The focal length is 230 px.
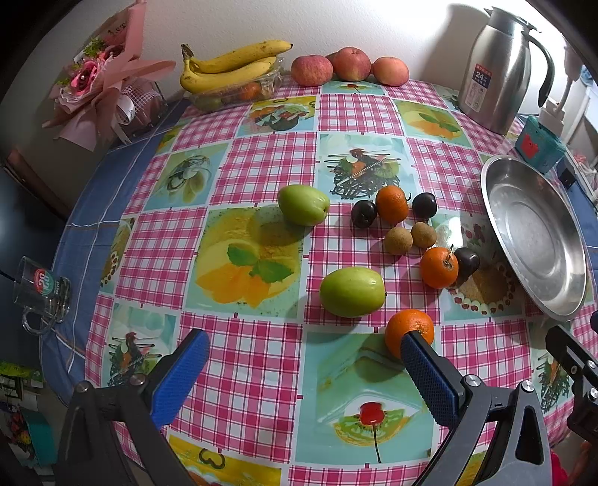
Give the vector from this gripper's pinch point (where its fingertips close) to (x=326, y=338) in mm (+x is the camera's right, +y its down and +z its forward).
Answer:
(20, 27, 52)

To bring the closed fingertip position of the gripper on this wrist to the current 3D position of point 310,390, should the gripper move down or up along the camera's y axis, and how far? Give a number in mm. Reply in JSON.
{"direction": "down", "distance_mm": 68}

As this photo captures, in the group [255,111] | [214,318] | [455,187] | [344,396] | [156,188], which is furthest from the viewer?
[255,111]

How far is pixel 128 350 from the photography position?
192mm

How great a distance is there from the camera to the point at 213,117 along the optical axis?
0.331m

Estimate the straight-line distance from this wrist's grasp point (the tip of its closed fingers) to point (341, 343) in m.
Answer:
0.067

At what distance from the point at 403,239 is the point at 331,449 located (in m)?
0.189

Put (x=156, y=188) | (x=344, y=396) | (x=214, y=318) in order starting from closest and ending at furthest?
(x=344, y=396), (x=214, y=318), (x=156, y=188)

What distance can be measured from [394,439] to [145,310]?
0.911 feet

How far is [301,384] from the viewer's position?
0.551 feet

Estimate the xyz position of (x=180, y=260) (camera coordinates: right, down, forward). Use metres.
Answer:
(-0.135, -0.003, 0.228)

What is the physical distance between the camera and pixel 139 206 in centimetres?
27.4

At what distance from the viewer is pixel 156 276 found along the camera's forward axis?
224 millimetres

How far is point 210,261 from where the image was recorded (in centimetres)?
22.3

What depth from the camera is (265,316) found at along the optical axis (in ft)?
0.642

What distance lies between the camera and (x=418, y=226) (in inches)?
7.61

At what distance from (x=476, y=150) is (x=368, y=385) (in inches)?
14.07

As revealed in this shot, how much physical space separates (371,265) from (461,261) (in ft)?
0.290

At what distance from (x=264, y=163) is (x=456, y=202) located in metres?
0.240

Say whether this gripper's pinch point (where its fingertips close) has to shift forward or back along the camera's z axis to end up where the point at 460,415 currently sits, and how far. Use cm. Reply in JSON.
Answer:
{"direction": "back", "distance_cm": 8.2}

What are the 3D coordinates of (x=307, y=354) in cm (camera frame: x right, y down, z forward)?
(0.3, 7.5, 17.9)

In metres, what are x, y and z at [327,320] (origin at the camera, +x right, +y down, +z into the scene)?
(0.021, 0.048, 0.189)

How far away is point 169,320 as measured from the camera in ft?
0.667

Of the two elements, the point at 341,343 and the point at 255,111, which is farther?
the point at 255,111

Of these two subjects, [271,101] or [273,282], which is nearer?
[273,282]

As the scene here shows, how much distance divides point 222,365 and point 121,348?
0.472ft

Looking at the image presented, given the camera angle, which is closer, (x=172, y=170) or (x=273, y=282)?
(x=273, y=282)
